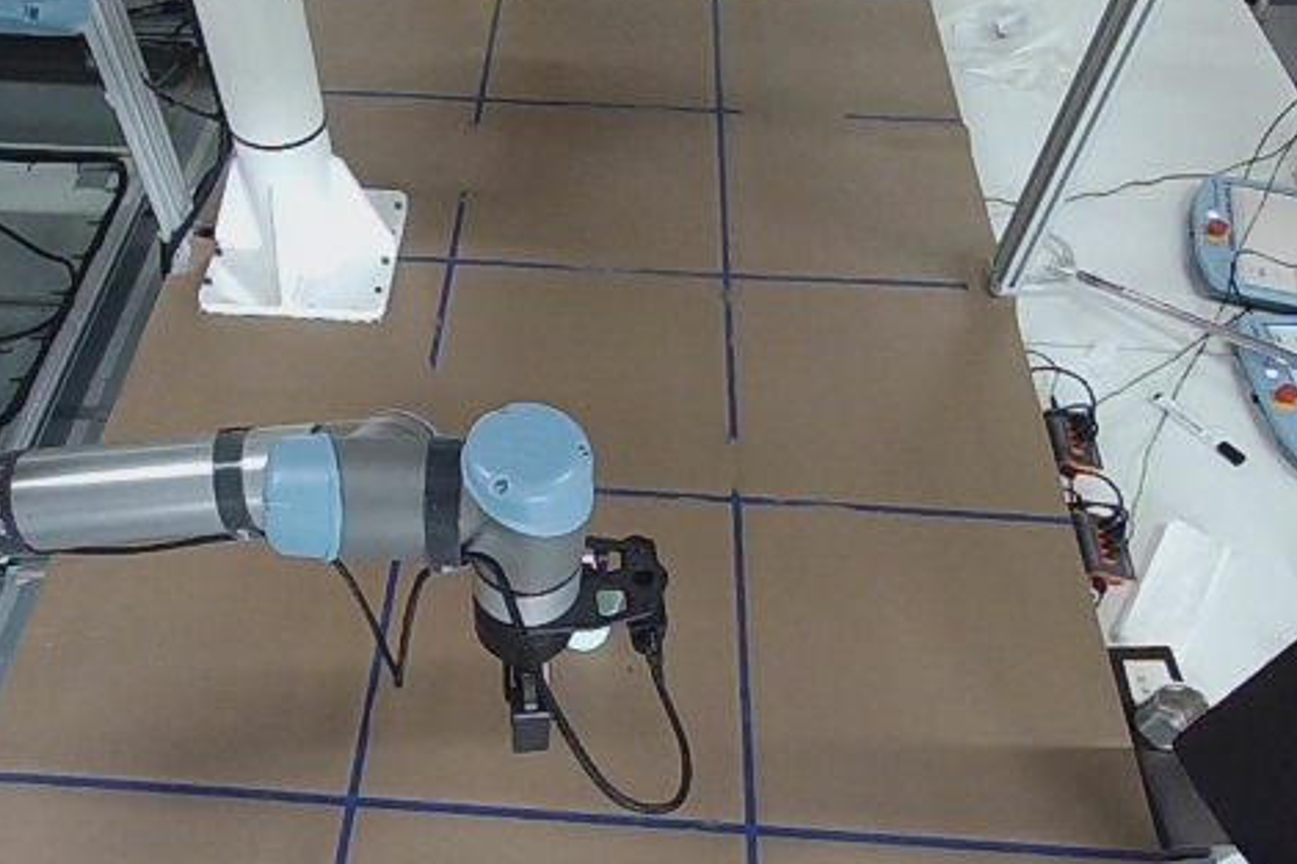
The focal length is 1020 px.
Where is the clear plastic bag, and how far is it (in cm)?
(1003, 40), 196.0 cm
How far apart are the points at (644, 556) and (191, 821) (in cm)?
57.8
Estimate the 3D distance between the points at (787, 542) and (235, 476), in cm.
70.7
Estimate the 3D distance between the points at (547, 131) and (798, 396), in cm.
66.1
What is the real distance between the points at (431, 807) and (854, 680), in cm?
46.8
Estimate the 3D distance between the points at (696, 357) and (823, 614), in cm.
40.9
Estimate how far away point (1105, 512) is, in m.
1.299
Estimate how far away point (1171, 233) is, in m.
1.674
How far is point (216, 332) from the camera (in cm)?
139.8
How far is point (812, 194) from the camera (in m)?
1.574
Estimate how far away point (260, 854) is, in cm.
99.4
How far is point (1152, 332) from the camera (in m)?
1.555
